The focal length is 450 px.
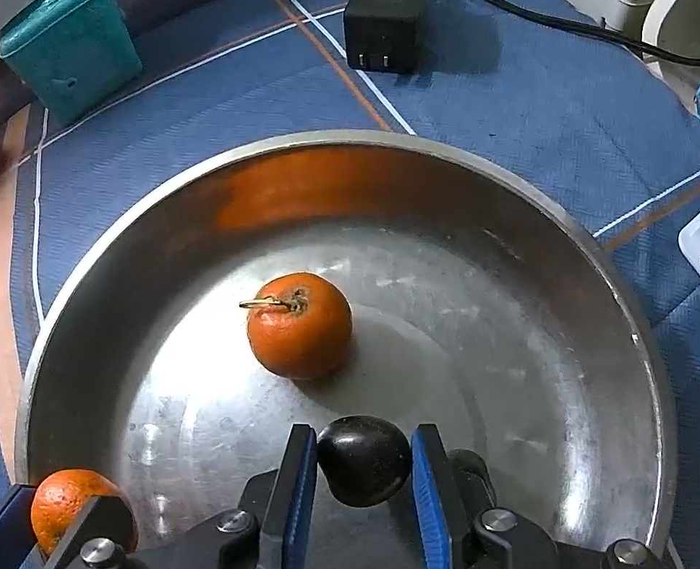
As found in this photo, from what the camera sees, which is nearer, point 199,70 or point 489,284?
point 489,284

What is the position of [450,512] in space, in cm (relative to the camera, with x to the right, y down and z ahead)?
(2.0, 4.4, 7.7)

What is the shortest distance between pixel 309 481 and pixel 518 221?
0.377 feet

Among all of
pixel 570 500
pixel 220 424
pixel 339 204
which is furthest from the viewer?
pixel 339 204

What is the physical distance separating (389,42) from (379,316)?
146 mm

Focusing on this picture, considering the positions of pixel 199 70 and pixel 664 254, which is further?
pixel 199 70

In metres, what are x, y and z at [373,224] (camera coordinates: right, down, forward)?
(0.009, -0.024, 0.179)

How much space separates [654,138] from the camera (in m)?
0.20

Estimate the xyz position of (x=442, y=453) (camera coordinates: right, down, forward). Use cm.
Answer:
(2.3, 4.1, 10.0)

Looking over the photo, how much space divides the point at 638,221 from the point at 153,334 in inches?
8.83

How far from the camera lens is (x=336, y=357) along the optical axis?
14.4cm

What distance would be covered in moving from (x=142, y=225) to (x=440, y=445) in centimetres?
13.6

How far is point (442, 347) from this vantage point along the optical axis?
16.2 centimetres

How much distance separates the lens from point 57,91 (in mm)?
222

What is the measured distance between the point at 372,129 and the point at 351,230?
6.3 centimetres

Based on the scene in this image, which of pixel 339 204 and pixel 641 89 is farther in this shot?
pixel 641 89

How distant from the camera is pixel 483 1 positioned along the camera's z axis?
0.26m

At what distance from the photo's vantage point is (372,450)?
0.11 m

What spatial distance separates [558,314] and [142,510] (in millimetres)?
178

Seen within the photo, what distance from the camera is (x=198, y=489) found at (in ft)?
0.48

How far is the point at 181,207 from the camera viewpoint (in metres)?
0.17

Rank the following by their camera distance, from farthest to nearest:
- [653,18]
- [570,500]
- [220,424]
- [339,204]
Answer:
[653,18] > [339,204] > [220,424] > [570,500]

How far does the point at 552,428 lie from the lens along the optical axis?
14.3 centimetres
